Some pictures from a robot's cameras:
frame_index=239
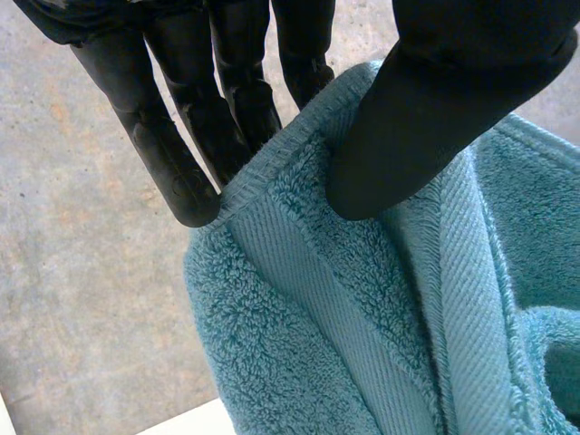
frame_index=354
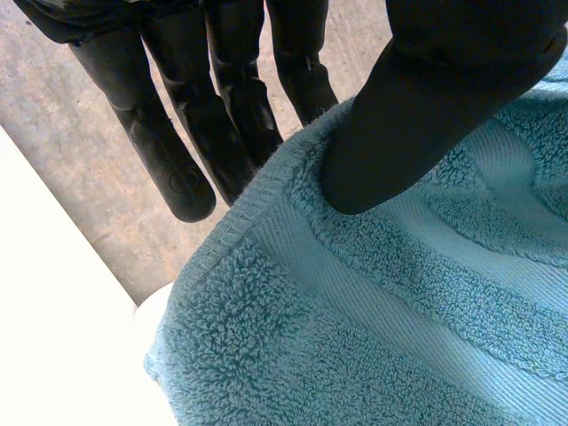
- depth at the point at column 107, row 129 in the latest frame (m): 0.576
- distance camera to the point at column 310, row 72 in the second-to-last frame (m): 0.147
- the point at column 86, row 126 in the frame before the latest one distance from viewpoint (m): 0.629
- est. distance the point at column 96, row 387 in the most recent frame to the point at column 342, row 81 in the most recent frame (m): 0.601
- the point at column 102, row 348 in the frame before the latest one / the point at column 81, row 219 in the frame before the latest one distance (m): 0.236
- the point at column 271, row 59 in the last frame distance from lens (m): 0.589
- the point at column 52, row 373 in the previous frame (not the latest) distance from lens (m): 0.614
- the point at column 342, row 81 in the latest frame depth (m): 0.621
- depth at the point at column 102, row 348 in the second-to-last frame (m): 0.635
